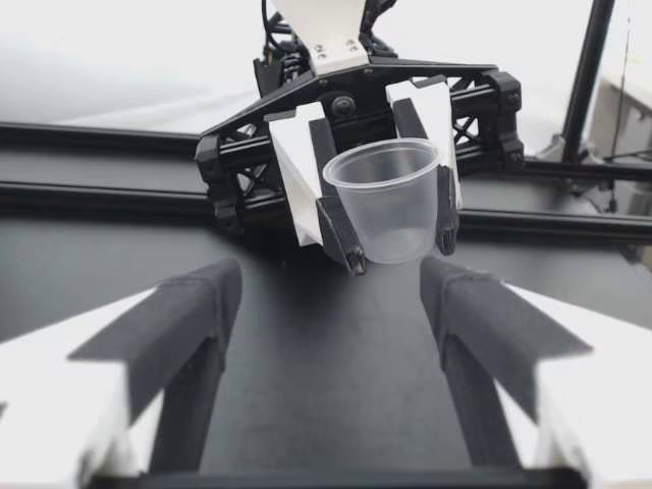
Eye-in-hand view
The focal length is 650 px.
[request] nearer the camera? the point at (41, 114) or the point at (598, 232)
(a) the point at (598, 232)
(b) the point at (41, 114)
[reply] a
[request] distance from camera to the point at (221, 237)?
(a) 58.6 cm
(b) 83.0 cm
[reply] a
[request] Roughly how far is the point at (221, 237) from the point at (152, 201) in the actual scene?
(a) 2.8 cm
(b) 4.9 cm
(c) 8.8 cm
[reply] c
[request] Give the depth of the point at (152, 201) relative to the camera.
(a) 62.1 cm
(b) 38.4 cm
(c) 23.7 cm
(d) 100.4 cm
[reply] a
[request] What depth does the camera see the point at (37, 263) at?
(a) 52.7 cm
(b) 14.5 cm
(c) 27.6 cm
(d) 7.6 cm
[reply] a
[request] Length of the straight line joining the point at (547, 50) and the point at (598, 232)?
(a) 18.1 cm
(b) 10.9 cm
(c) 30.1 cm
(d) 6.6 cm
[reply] c
